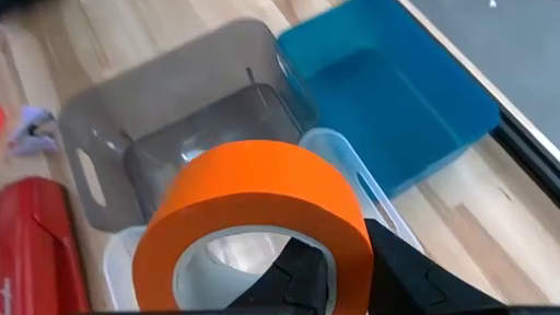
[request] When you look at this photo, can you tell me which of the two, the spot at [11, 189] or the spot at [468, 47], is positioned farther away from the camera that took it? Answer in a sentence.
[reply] The spot at [468, 47] lies farther out.
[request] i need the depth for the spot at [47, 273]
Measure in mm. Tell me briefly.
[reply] Approximately 301 mm.
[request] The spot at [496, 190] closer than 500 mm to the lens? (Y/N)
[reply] Y
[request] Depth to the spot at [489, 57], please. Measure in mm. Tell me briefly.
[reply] 1388 mm.
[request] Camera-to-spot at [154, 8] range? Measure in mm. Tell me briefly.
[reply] Estimated at 479 mm.
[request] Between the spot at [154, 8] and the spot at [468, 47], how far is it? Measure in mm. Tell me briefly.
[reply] approx 1367 mm
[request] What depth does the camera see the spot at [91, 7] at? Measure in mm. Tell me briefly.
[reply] About 494 mm.
